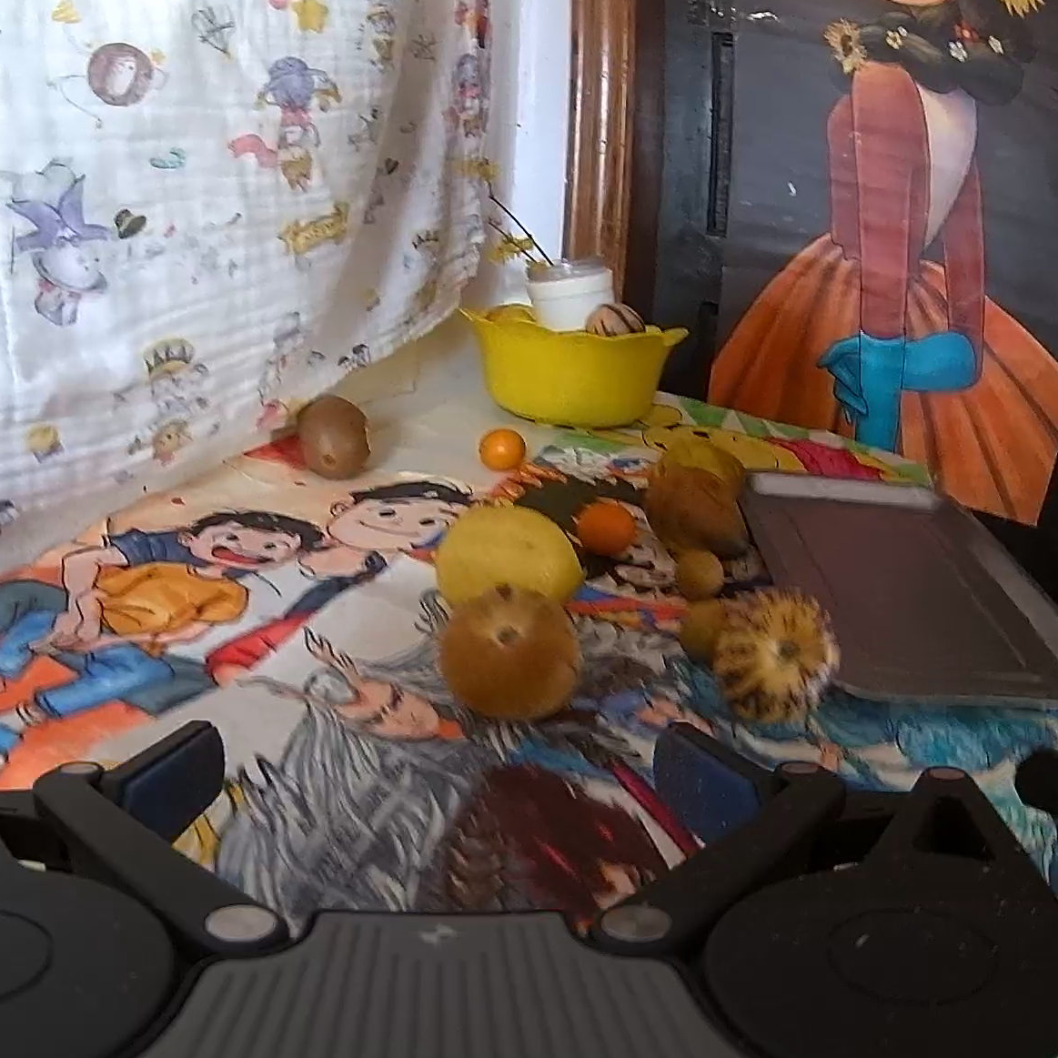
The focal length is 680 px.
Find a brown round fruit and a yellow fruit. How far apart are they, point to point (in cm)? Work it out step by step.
Brown round fruit: pixel (511, 649), depth: about 22.4 cm
Yellow fruit: pixel (490, 546), depth: about 27.4 cm
Offset across the image: about 3.6 cm
Depth offset = 27.4 - 22.4 = 5.0 cm
Total distance = sqrt(offset across the image^2 + depth offset^2) = sqrt(3.6^2 + 5.0^2) = 6.2 cm
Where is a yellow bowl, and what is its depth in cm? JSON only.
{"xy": [557, 377], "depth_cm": 57.3}
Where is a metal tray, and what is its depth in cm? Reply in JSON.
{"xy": [935, 612], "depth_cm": 31.8}
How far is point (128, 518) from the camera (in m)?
0.358
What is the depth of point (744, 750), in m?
0.225
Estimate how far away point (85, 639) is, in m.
0.258
